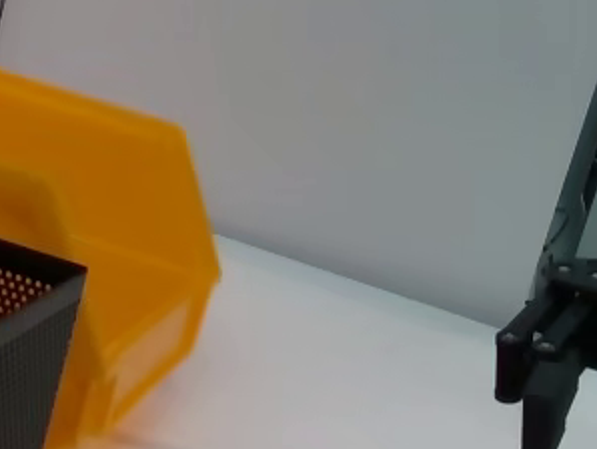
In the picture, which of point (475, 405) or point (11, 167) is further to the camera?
point (475, 405)

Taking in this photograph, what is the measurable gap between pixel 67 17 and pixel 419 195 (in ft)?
0.864

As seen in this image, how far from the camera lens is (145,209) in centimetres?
53.8

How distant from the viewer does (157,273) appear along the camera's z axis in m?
0.538

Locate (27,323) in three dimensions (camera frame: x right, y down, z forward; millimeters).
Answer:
(-71, 26, 334)

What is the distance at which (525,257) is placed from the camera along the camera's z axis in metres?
0.791

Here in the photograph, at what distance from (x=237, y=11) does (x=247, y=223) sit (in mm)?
141

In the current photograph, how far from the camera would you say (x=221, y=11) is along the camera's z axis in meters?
0.797

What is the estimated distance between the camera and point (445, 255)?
0.799m

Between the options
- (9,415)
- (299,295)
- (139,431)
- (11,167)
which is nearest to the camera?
(9,415)

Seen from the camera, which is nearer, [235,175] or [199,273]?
[199,273]

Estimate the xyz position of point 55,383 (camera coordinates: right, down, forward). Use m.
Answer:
(-0.071, 0.046, 0.372)

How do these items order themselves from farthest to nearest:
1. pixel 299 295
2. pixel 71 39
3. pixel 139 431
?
pixel 71 39 > pixel 299 295 > pixel 139 431

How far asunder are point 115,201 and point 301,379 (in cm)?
14.5

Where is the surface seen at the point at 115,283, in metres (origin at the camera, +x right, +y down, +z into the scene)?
(-0.079, 0.025, 0.539)

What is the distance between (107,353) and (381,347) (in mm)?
284

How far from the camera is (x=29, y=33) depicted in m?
0.832

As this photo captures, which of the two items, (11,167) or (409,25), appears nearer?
(11,167)

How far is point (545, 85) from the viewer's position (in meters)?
0.766

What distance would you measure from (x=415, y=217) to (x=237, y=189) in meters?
0.120

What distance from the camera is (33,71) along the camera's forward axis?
32.94 inches

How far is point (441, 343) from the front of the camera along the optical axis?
2.377 ft

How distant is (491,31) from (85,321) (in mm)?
427
